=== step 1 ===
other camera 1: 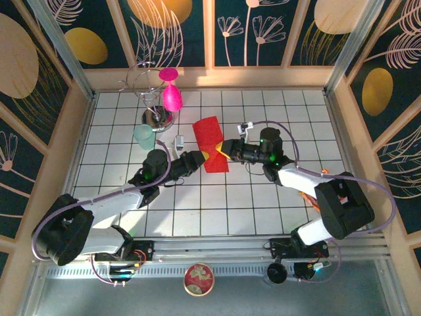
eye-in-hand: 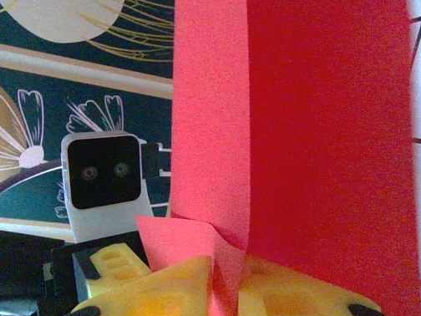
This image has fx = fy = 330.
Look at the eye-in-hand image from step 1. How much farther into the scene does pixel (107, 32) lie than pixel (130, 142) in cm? about 45.8 centimeters
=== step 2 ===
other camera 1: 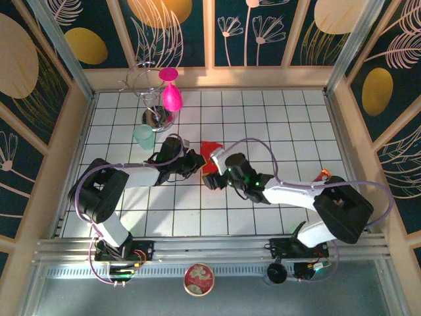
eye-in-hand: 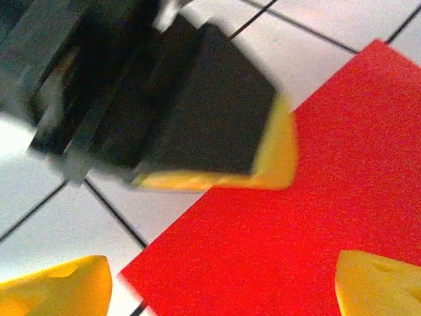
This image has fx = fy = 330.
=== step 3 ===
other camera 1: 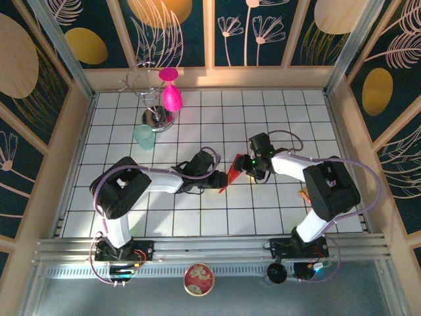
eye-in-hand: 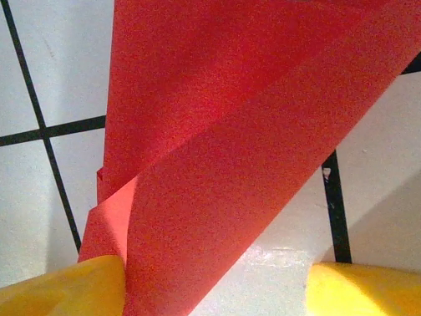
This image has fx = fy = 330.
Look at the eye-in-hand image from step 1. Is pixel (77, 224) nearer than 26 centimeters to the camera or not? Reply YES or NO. YES
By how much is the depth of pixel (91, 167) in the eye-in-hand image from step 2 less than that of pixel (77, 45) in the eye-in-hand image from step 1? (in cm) 54.7 centimeters
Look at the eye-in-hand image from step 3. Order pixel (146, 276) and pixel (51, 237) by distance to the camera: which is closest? pixel (146, 276)
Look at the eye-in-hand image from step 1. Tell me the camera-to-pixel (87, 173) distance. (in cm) about 19.1 centimeters
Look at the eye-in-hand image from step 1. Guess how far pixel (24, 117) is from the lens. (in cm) about 65.4 centimeters
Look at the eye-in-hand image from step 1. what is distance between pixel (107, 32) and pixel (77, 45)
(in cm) about 6.5 centimeters
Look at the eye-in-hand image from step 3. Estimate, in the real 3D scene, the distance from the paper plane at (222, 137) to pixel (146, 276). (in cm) about 4.9 centimeters
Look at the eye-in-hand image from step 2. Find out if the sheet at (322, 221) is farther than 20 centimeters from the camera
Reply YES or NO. NO
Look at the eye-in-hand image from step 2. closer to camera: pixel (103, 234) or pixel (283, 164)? pixel (283, 164)
